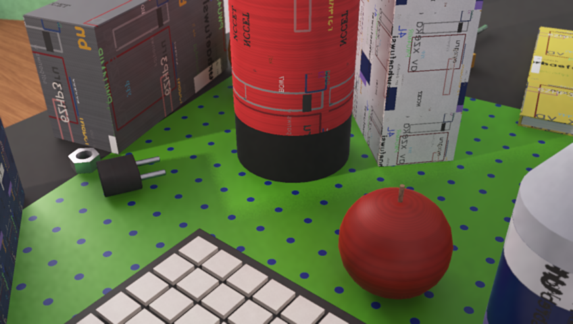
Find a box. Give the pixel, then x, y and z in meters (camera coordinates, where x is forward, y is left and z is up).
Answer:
(123, 63), at (0.432, 0.121, 0.073)

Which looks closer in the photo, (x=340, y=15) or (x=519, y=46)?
(x=340, y=15)

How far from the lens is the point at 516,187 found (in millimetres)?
414

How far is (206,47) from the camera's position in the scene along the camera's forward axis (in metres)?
0.537

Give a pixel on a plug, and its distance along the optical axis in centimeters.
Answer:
[124, 174], 40.3 centimeters

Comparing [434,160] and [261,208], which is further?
[434,160]

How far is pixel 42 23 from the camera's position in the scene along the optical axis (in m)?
0.412

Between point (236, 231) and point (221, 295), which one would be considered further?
point (236, 231)

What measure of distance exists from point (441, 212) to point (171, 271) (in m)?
0.151

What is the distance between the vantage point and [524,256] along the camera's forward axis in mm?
241

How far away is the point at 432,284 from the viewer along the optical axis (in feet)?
1.007

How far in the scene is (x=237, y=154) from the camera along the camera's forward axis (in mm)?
447

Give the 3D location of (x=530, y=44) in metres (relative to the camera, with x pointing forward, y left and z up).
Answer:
(0.639, -0.268, 0.130)

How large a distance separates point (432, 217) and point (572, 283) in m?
0.087

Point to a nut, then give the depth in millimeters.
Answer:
(84,160), 427 millimeters

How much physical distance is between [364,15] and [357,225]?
0.198 m

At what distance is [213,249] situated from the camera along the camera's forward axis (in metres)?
0.336

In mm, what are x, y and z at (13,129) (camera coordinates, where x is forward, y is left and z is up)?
(487, 229, 27)

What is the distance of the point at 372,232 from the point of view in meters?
0.298

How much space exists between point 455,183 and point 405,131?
52 millimetres
